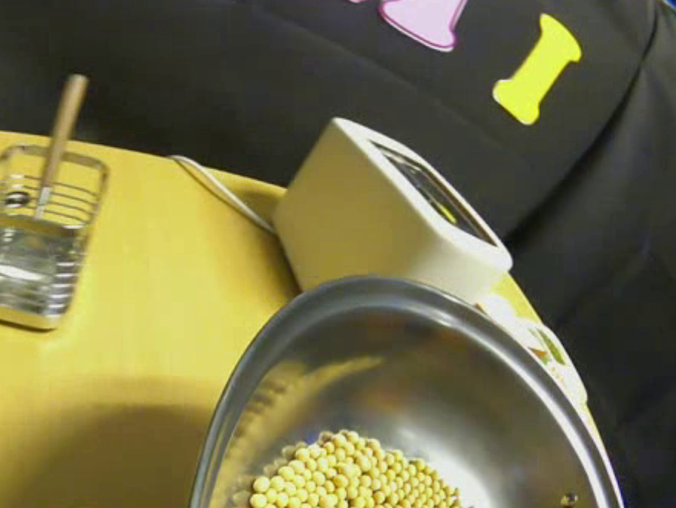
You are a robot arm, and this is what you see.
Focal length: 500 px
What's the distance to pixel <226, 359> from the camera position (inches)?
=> 14.5
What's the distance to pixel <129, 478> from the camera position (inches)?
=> 9.3
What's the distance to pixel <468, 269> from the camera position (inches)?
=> 15.8
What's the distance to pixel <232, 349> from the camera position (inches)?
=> 15.0
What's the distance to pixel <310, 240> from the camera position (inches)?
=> 19.9
